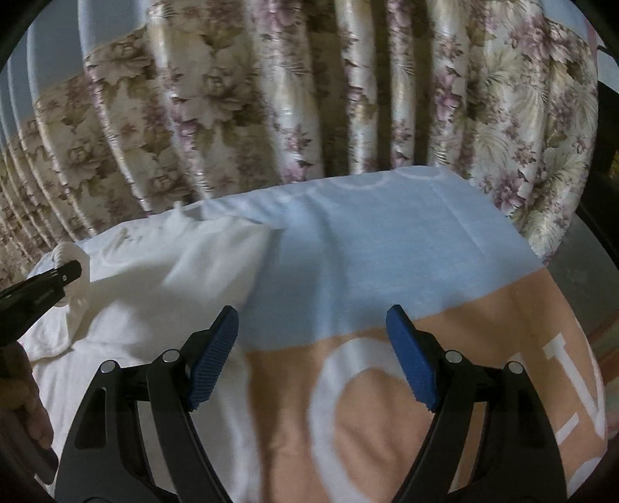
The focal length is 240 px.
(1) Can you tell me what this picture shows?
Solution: A white garment lies on a blue and peach cloth with white lettering, in front of floral curtains, with black gripper jaws in the foreground and a hand holding another gripper at the left.
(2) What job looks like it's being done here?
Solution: Someone seems to be handling or folding a white garment with hand-held grippers.
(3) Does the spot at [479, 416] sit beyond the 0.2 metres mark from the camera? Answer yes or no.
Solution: No
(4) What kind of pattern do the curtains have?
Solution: Flowers and leaves
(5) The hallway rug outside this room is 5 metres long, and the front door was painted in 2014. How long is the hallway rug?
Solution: 5 metres
